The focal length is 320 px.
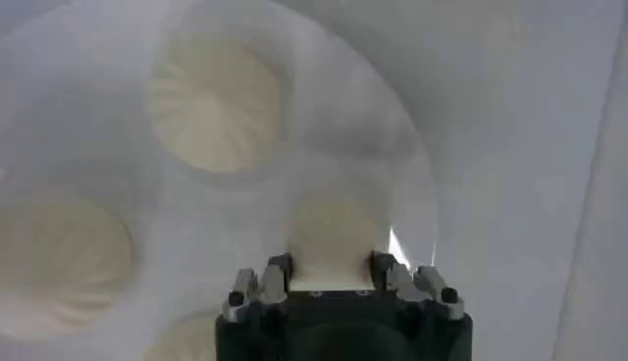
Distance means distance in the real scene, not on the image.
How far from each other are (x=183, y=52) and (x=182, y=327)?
176mm

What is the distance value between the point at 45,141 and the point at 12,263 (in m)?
0.073

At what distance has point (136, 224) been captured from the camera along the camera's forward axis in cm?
20.1

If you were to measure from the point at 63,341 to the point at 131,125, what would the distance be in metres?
0.140

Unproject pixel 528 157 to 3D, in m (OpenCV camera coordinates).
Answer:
(0.188, -0.025, 0.281)

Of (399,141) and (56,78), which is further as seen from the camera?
(399,141)

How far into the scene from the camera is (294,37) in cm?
19.7

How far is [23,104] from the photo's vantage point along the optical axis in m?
0.170

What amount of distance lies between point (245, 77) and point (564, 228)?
31.6 centimetres

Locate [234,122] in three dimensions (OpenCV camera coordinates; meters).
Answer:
(-0.054, -0.041, 0.208)

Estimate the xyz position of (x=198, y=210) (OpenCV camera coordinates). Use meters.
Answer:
(-0.078, 0.017, 0.211)

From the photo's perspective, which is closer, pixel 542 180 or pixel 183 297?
pixel 183 297

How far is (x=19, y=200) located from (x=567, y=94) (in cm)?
42.2

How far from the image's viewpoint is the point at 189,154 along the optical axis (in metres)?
0.205

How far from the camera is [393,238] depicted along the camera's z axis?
0.793 ft

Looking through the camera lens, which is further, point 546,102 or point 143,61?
point 546,102

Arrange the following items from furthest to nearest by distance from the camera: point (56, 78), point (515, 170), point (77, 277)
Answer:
point (515, 170) > point (77, 277) > point (56, 78)

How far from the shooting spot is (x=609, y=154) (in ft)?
0.993

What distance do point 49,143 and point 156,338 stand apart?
0.137m

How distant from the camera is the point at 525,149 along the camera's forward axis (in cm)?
28.0

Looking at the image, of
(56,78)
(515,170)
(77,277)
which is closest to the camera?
(56,78)

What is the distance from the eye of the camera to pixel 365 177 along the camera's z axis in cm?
23.2

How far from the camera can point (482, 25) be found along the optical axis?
10.20 inches
